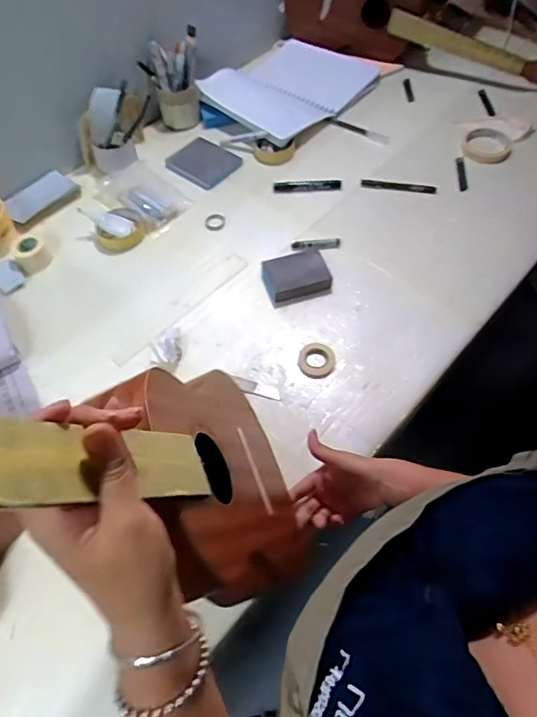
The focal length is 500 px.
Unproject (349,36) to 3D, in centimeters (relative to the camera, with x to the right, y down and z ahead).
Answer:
(15.7, -62.3, 97.4)

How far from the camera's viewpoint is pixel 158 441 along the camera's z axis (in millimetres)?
341

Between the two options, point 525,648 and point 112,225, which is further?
point 112,225

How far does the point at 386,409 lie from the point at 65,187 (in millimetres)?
702

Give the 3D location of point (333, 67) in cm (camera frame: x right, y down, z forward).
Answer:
(13.2, -59.3, 102.6)

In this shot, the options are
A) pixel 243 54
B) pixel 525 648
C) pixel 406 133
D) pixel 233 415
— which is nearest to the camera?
pixel 525 648

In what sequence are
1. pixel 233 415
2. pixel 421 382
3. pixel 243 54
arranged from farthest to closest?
pixel 243 54
pixel 421 382
pixel 233 415

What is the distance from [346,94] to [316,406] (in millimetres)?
674

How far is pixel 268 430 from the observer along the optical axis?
0.688 meters

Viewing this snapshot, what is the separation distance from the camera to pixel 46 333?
760 millimetres

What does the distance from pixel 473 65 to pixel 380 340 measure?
0.547 meters

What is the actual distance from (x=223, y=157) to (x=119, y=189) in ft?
0.667

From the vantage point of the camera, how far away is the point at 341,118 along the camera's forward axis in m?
0.988

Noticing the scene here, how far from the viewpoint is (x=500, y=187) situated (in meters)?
0.881

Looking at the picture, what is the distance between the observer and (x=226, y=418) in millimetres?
531

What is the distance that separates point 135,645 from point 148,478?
88 millimetres

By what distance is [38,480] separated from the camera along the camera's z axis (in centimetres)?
21.9

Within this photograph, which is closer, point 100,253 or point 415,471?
point 415,471

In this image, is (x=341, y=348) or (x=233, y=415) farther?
(x=341, y=348)

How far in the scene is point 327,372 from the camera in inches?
28.35

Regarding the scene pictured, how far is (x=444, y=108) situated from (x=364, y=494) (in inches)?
29.80

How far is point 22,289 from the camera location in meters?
0.832

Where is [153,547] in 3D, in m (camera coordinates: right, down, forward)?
(-0.058, 0.096, 0.255)
